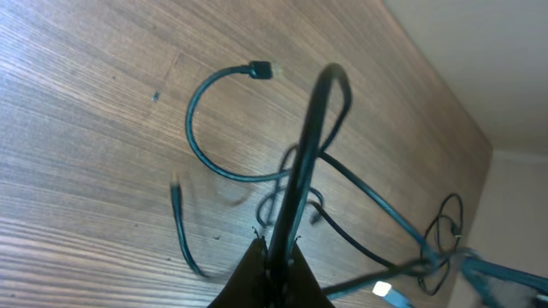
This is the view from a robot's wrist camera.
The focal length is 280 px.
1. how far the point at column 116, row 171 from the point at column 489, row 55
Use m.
approximately 0.653 m
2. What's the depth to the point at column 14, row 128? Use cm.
approximately 24.4 cm
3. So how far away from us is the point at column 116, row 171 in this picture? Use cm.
approximately 29.3 cm
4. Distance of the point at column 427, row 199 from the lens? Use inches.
approximately 26.3 in
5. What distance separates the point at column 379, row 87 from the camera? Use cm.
approximately 52.1 cm
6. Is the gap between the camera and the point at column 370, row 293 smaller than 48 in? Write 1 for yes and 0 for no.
1
